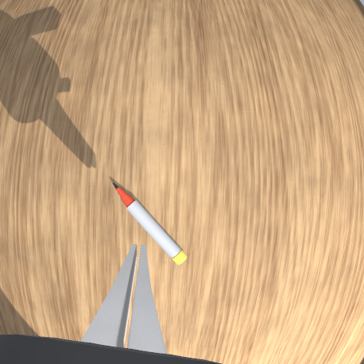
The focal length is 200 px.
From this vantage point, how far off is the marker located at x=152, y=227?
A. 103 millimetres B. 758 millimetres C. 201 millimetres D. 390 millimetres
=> C
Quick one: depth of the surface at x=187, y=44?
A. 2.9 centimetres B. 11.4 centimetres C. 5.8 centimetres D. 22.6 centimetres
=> D
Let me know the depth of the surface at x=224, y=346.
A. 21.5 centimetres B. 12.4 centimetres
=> A
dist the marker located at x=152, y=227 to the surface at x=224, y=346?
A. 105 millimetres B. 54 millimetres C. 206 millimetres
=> C
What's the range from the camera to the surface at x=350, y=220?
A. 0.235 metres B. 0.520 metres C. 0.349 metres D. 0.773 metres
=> A
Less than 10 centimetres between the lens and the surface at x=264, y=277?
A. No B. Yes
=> A
